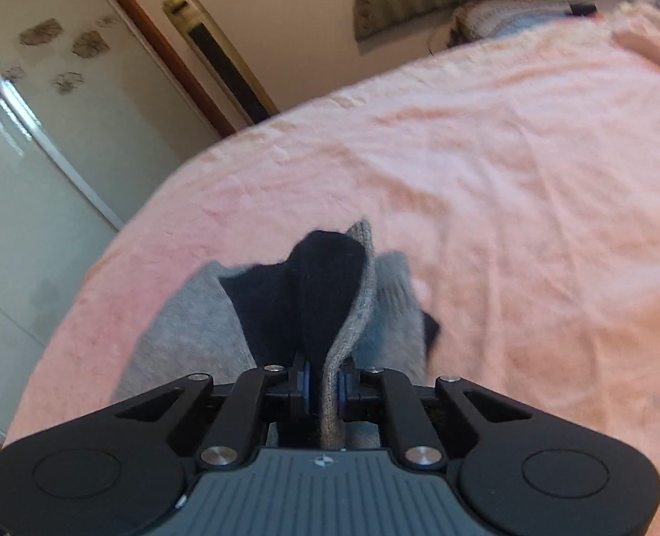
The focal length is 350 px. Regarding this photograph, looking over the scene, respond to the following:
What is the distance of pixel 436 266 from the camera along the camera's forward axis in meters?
0.198

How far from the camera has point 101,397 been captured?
29.5 cm

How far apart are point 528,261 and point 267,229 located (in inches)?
9.73

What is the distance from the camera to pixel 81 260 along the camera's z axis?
0.822m

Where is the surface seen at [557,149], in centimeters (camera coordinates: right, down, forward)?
(16.6, -8.7, 20.2)

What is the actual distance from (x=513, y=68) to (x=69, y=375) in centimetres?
70.7

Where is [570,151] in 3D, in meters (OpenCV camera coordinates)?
(0.172, -0.084, 0.194)

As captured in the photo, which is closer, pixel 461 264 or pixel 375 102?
pixel 461 264

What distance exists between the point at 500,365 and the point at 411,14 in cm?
127.5

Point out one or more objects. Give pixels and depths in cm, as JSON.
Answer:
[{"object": "pink bed sheet", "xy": [514, 193], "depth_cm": 20.0}]

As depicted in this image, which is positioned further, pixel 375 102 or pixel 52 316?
pixel 52 316

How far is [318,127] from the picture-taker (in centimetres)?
47.8

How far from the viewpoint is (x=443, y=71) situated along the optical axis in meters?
0.419

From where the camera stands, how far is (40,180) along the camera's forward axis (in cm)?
72.1

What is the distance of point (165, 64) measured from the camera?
1244 millimetres

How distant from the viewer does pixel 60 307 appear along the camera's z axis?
2.428 ft

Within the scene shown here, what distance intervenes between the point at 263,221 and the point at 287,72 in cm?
116.6

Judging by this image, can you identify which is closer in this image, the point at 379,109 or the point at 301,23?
the point at 379,109
